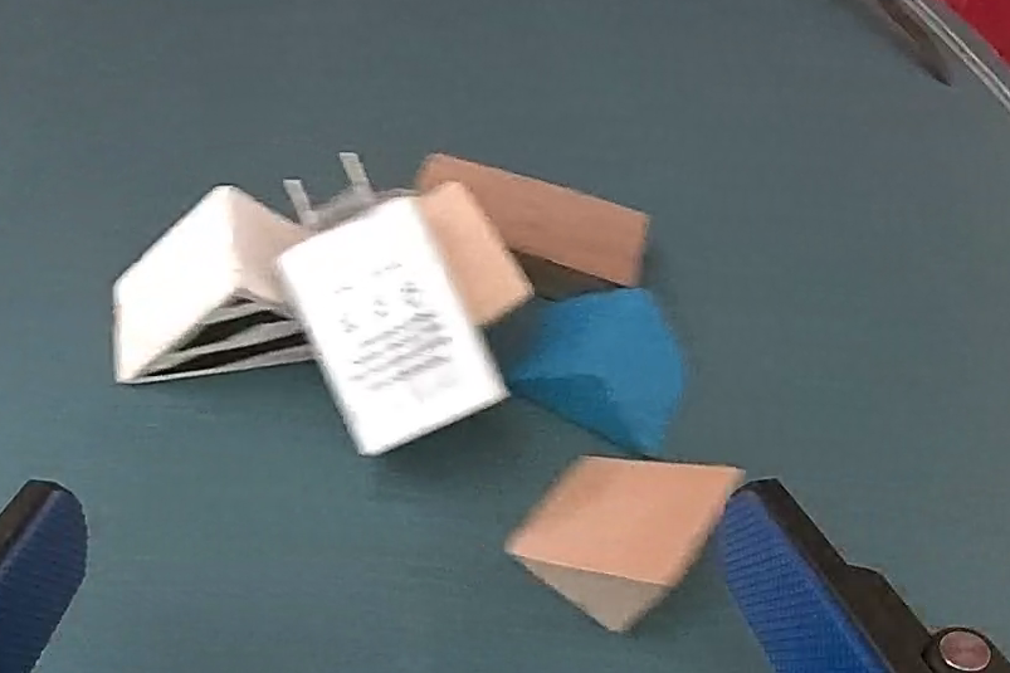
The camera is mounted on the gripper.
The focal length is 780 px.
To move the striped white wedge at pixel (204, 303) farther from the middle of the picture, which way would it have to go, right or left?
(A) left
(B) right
A
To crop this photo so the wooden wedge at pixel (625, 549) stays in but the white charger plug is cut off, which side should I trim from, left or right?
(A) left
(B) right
A
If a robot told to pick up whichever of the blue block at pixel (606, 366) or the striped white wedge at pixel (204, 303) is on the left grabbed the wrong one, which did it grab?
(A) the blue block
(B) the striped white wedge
A
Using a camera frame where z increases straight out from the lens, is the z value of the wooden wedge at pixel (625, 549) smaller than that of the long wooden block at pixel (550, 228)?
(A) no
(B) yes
B
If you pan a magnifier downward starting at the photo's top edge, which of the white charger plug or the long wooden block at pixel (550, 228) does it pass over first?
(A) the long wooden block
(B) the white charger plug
A
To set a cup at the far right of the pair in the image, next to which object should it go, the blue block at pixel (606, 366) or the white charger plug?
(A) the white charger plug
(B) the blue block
B
